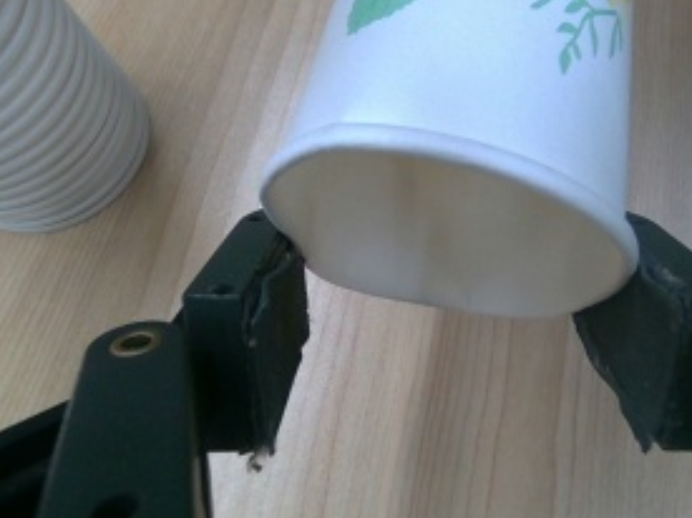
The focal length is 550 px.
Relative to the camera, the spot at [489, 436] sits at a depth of 6 inches.
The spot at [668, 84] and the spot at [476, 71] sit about 7 inches from each other.
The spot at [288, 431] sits 7 inches from the camera.
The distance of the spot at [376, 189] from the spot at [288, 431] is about 5 inches.
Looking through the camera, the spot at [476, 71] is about 2 inches away.
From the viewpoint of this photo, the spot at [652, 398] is 3 inches away.
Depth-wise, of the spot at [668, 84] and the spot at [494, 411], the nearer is the spot at [494, 411].
